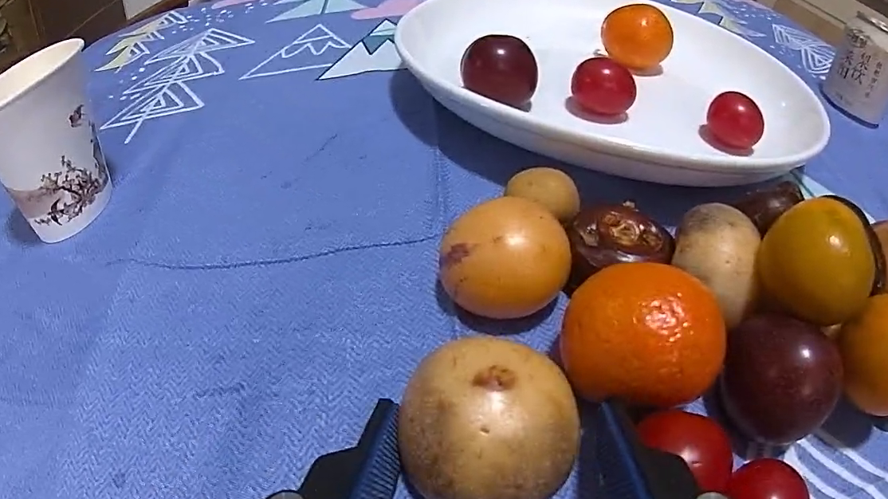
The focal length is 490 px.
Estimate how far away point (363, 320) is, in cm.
15.5
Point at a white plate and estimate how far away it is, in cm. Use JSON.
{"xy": [658, 152], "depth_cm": 16.7}
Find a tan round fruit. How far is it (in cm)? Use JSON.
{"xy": [489, 422], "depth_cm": 9.9}
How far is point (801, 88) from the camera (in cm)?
25.1
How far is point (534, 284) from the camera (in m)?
0.144
